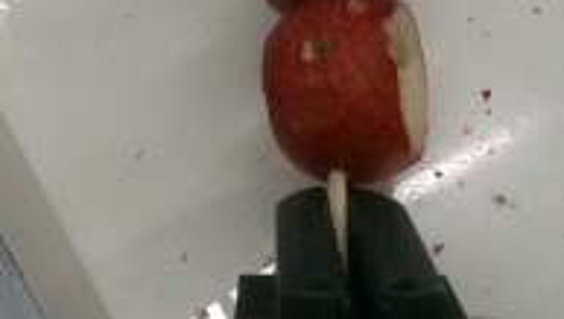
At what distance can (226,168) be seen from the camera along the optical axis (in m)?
0.121

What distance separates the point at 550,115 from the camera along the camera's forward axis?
130 mm

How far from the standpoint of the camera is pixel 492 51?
13.6 centimetres

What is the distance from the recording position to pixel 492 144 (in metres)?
0.126

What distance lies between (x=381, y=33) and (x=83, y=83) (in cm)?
6.6

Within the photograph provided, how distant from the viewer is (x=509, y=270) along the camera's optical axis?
0.115 metres

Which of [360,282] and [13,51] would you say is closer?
[360,282]

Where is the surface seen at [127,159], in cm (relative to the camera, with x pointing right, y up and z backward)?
(-3.0, 0.0, -12.1)

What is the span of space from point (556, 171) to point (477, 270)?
0.089 ft

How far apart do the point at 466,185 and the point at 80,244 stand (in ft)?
0.239

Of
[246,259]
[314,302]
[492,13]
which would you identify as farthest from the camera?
[492,13]

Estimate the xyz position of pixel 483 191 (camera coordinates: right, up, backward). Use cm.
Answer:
(3.8, -0.6, -12.2)

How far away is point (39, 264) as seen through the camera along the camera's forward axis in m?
0.106

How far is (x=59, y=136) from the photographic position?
0.123m

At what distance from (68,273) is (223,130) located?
3.9cm

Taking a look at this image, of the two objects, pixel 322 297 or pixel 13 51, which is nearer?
pixel 322 297

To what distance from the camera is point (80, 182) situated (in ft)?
0.388

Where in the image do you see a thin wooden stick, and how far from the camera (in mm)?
(337, 203), 94 mm
